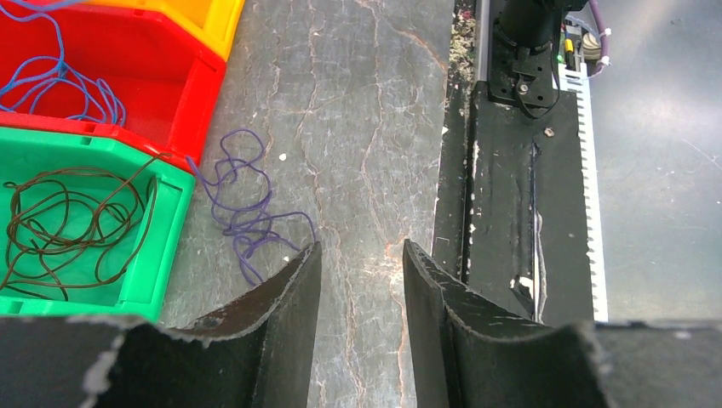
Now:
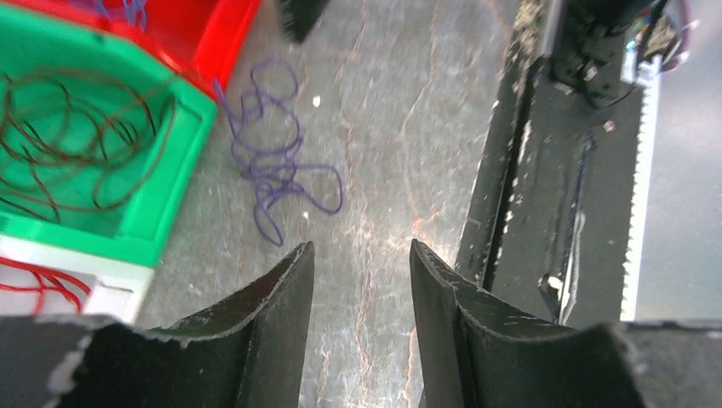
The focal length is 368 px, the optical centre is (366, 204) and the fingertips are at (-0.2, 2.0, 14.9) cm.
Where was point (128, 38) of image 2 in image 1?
[111, 136]
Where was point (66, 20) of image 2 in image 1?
[59, 132]
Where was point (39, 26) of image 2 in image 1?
[38, 141]
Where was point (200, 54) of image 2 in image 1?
[174, 137]
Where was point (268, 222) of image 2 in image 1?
[253, 271]
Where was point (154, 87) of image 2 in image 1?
[137, 171]
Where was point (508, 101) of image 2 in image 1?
[457, 125]
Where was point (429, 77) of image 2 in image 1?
[380, 118]
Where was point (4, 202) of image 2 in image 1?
[18, 291]
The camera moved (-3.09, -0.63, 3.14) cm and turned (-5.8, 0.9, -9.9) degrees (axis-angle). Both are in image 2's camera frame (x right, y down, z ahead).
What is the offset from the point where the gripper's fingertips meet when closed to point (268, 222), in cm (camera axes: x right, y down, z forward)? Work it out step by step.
Same point in image 1: (253, 271)
Lens distortion: small
With the camera's turn undone = (253, 271) rotated by (5.8, -0.9, 9.9) degrees = (241, 213)
Shift in x = 241 - 268 = -27 px
Pixels from centre = 241 - 366 = -125 px
Depth = (focal length × move right - pixels from centre × move ahead) / shift = (368 × (-3.09) - (-125) × 3.14) / (-27) = (-1137.12 - (-392.5)) / (-27) = -744.62 / (-27) = 27.6 cm
Right of the camera = (x - centre x) × depth / focal length = (268 - 366) × 27.6 / 368 = -7.4 cm
Down from the camera = (y - centre y) × depth / focal length = (222 - 204) × 27.6 / 368 = 1.4 cm
Offset = (right, down, depth) - fingertips = (-7.4, 1.4, 27.6) - (-0.2, 2.0, 14.9) = (-7.2, -0.6, 12.7) cm
Would the fingertips close on that exact spot? no
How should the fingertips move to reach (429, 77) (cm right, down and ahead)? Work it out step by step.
Same point in image 1: (380, 118)
Lens distortion: small
With the camera's turn undone = (380, 118) rotated by (5.8, -0.9, 9.9) degrees = (393, 81)
Shift in x = 393 - 429 = -36 px
Pixels from centre = 393 - 366 = 27 px
Depth = (focal length × move right - pixels from centre × move ahead) / shift = (368 × (-3.09) - 27 × 3.14) / (-36) = (-1137.12 - 84.78) / (-36) = -1221.9 / (-36) = 33.9 cm
Right of the camera = (x - centre x) × depth / focal length = (429 - 366) × 33.9 / 368 = 5.8 cm
Down from the camera = (y - centre y) × depth / focal length = (77 - 204) × 33.9 / 368 = -11.7 cm
Offset = (right, down, depth) - fingertips = (5.8, -11.7, 33.9) - (-0.2, 2.0, 14.9) = (6.0, -13.7, 19.0) cm
Would the fingertips close on that exact spot? no
